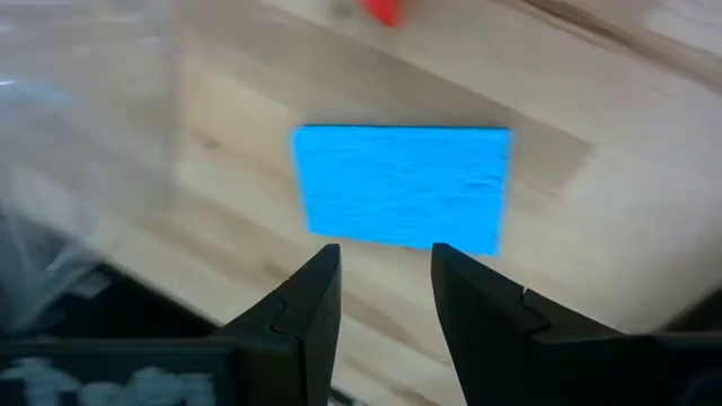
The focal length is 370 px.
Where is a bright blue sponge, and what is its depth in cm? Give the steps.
Location: (402, 184)
Edges: (300, 180), (503, 192)
Apparent size = sqrt((503 - 300)**2 + (192 - 180)**2) = 203 px
Physical size ~ 10.3 cm
Depth = focal length * physical size / apparent size = 370 * 10.3 / 203 = 18.8 cm
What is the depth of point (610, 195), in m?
0.162
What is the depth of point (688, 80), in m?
0.132
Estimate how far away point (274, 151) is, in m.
0.216
